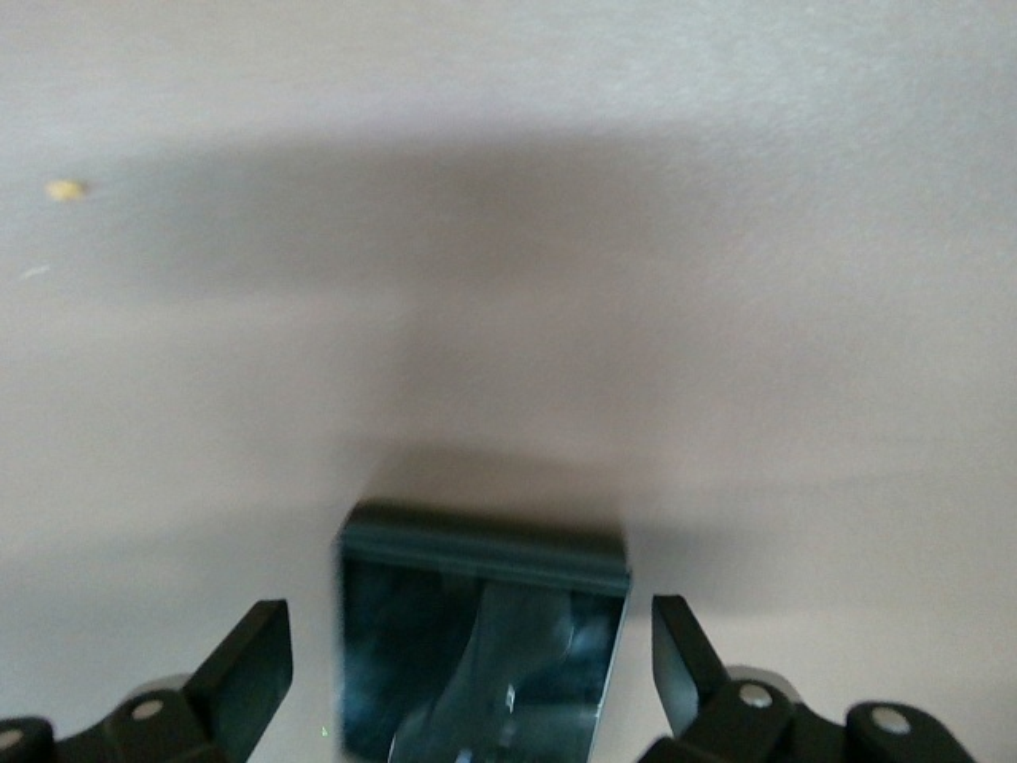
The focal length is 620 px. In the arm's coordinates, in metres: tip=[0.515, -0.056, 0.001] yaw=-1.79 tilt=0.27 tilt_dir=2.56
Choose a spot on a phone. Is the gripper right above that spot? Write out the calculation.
Phone: pixel (479, 652)
Going straight down, the gripper lands at: (471, 607)
Offset right in the picture ≈ 0.004 m
Offset up in the picture ≈ -0.003 m
Picture right, in the arm's axes = (cos(yaw), sin(yaw)) = (cos(-1.79), sin(-1.79)) = (-0.217, -0.976)
Picture up, in the arm's axes = (-sin(yaw), cos(yaw)) = (0.976, -0.217)
Move = offset right × picture right + offset up × picture up = 0.004 × (-0.217, -0.976) + (-0.003) × (0.976, -0.217) = (-0.004, -0.003) m
Target = tip + move = (0.515, -0.056) + (-0.004, -0.003) = (0.511, -0.059) m
Distance to move = √((-0.004)² + (-0.003)²) = 0.005 m
Lined up (within 0.02 m)? 0.005 < 0.02, so yes
